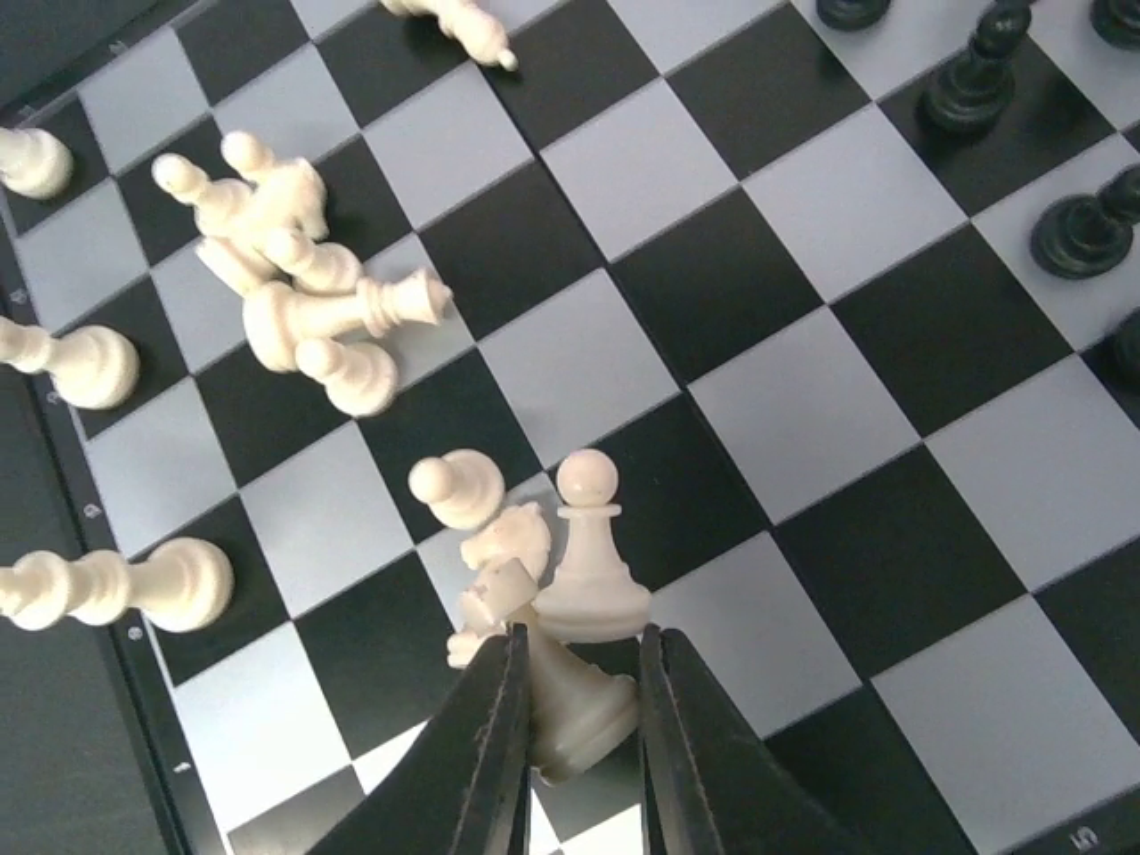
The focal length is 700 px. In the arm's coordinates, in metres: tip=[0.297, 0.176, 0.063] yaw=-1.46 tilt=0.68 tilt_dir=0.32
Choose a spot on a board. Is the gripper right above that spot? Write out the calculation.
Board: at (731, 276)
Spot straight below the gripper: (582, 672)
Error right in the image ~ 0.024 m
Error up in the image ~ 0.072 m
Image right, in the arm's axes = (cos(yaw), sin(yaw)) = (cos(-1.46), sin(-1.46)) = (0.111, -0.994)
Image up, in the arm's axes = (-sin(yaw), cos(yaw)) = (0.994, 0.111)
Move = error right * image right + error up * image up = 0.024 * (0.111, -0.994) + 0.072 * (0.994, 0.111) = (0.074, -0.016) m
Goal = tip + move = (0.297, 0.176) + (0.074, -0.016) = (0.371, 0.160) m
Distance to move = sqrt(0.074**2 + (-0.016)**2) = 0.076 m
Lined up (within 0.02 m)? 0.076 >= 0.02, so no
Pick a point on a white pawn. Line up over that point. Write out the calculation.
White pawn: at (93, 364)
Spot straight below the gripper: (582, 672)
Error right in the image ~ -0.118 m
Error up in the image ~ 0.060 m
Image right, in the arm's axes = (cos(yaw), sin(yaw)) = (cos(-1.46), sin(-1.46)) = (0.111, -0.994)
Image up, in the arm's axes = (-sin(yaw), cos(yaw)) = (0.994, 0.111)
Move = error right * image right + error up * image up = -0.118 * (0.111, -0.994) + 0.060 * (0.994, 0.111) = (0.047, 0.124) m
Goal = tip + move = (0.297, 0.176) + (0.047, 0.124) = (0.344, 0.300) m
Distance to move = sqrt(0.047**2 + 0.124**2) = 0.133 m
Already lined up (within 0.02 m)? 0.133 >= 0.02, so no
